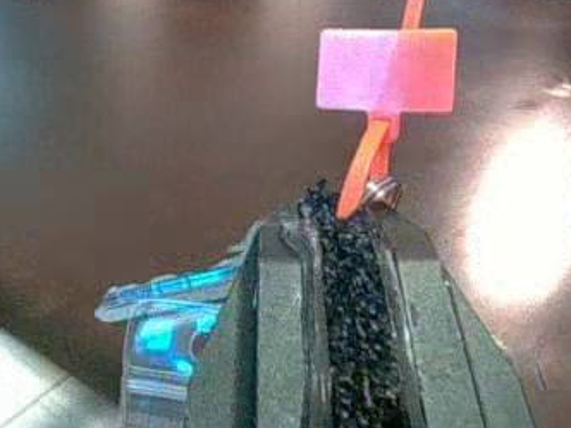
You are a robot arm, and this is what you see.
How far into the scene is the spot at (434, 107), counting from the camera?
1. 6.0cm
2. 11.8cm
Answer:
2. 11.8cm
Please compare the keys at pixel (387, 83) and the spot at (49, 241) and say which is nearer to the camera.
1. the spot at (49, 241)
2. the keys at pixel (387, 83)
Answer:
2. the keys at pixel (387, 83)
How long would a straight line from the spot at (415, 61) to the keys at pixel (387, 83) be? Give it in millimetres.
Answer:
6mm
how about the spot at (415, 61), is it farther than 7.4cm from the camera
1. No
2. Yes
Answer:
2. Yes
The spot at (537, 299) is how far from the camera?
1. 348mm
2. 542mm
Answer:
1. 348mm
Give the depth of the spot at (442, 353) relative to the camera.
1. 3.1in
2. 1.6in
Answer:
1. 3.1in
